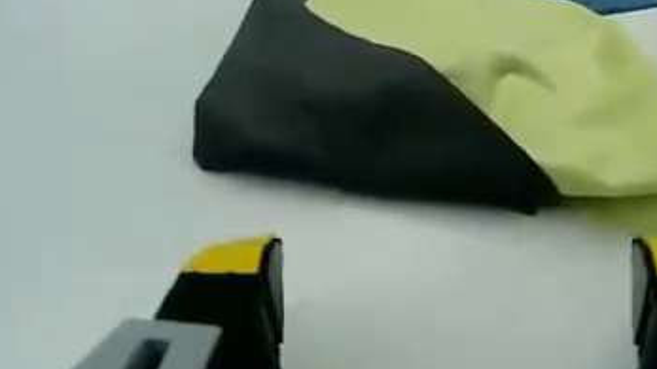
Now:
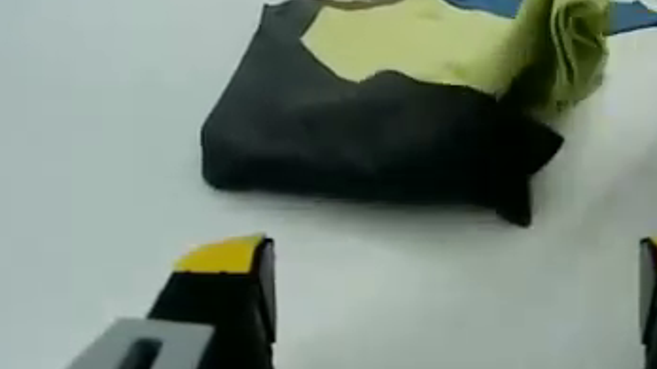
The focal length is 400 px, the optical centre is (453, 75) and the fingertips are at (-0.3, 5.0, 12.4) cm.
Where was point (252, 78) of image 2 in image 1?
[251, 45]
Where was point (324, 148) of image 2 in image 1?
[325, 124]
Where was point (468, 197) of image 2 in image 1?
[473, 183]
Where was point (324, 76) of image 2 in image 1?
[328, 43]
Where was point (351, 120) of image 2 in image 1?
[354, 93]
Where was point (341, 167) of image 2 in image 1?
[342, 145]
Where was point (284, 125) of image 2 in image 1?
[284, 98]
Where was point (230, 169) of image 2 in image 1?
[222, 147]
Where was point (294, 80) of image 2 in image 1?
[296, 47]
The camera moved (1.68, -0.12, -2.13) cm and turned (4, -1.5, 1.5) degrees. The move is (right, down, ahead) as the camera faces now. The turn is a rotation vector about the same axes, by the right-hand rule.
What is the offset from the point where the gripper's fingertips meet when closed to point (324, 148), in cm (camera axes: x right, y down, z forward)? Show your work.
In image 1: (325, 124)
Lens distortion: too large to triangulate
Depth by eye ≈ 19.4 cm
Right of the camera ≈ -6.5 cm
Down from the camera ≈ 3.7 cm
Offset = (right, down, depth) - fingertips = (-6.5, 3.7, 19.4) - (-0.3, 5.0, 12.4) = (-6.2, -1.3, 7.0) cm
Between the fingers? no
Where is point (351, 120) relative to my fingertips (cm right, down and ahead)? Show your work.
In image 1: (354, 93)
Lens distortion: too large to triangulate
Depth by eye ≈ 20.8 cm
Right of the camera = (x - centre x) · depth / focal length = (351 - 453) · 20.8 / 400 = -5.3 cm
Down from the camera = (y - centre y) · depth / focal length = (120 - 75) · 20.8 / 400 = 2.3 cm
Offset = (right, down, depth) - fingertips = (-5.3, 2.3, 20.8) - (-0.3, 5.0, 12.4) = (-5.0, -2.7, 8.4) cm
Between the fingers? no
